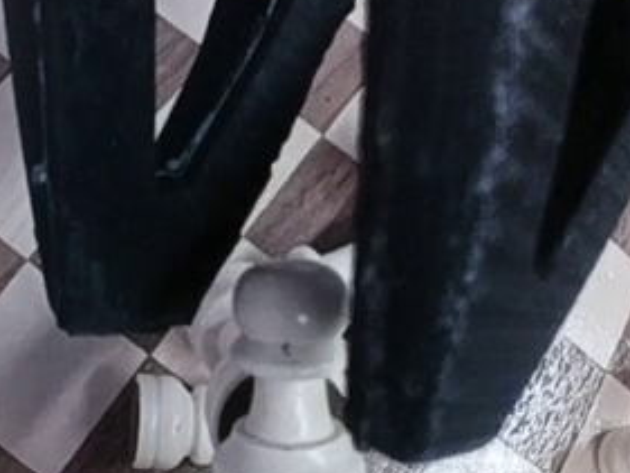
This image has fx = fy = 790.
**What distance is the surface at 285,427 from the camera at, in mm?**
75 mm

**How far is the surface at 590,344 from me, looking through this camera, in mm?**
180 mm

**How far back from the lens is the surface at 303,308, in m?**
0.074 m

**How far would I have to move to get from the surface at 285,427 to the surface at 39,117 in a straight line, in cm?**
3.7 cm

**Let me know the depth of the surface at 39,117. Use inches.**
2.5 in

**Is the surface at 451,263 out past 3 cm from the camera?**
yes

